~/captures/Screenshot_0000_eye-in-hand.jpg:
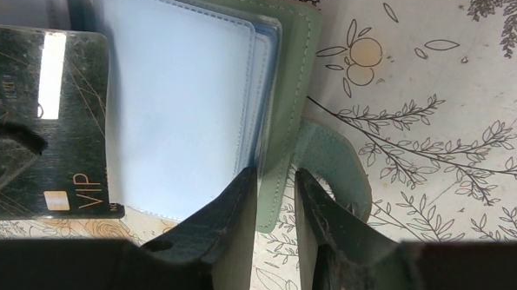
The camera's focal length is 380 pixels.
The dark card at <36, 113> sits 3.6 inches from the gripper's fingertips.
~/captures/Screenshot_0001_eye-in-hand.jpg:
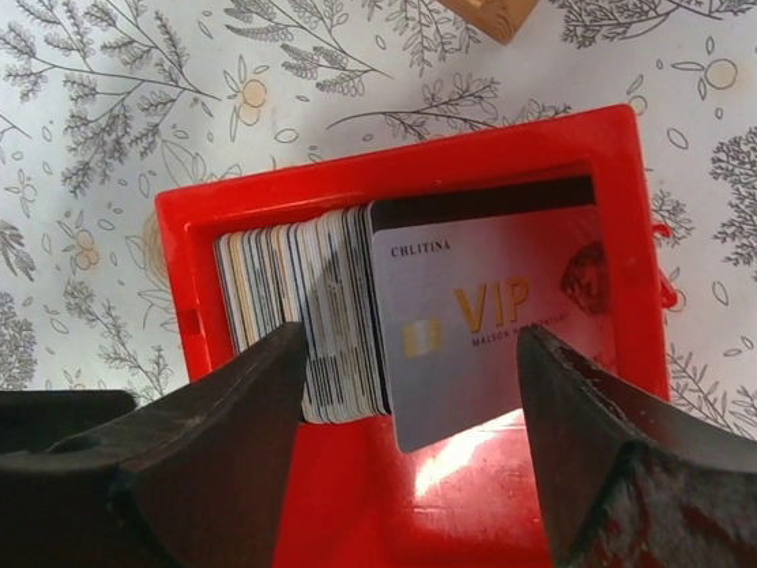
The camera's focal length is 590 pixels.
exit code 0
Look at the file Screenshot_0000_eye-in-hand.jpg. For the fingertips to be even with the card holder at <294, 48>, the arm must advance 0.6 inches.
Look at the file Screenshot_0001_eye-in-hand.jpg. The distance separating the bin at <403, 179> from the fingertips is 1.6 inches.
